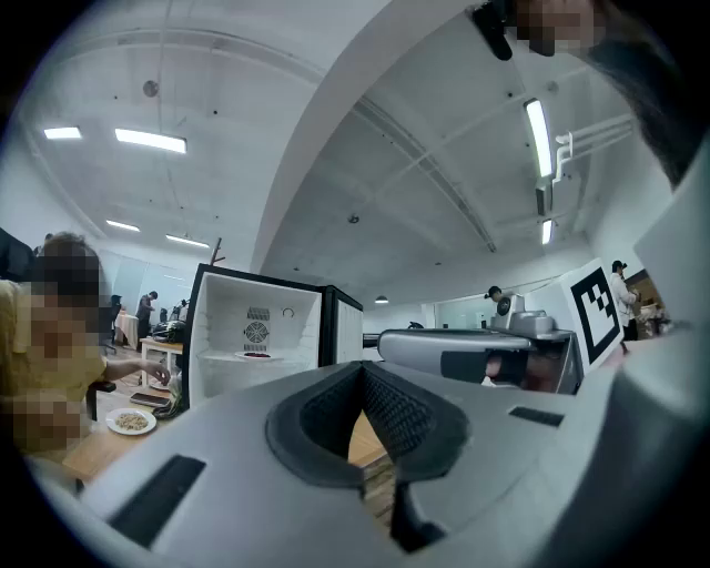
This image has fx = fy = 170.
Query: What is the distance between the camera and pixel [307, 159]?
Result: Approximately 978 mm
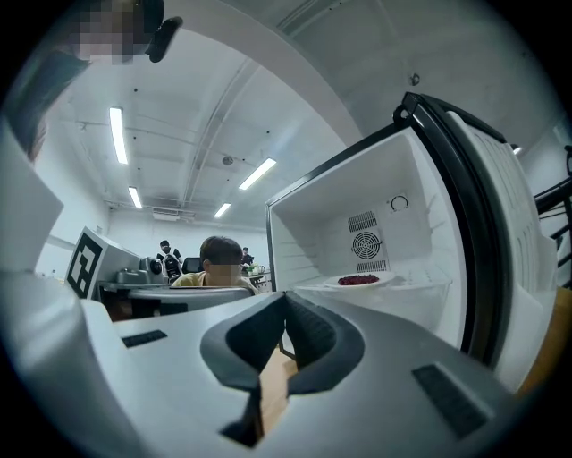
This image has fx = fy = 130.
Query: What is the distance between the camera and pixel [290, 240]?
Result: Approximately 411 mm
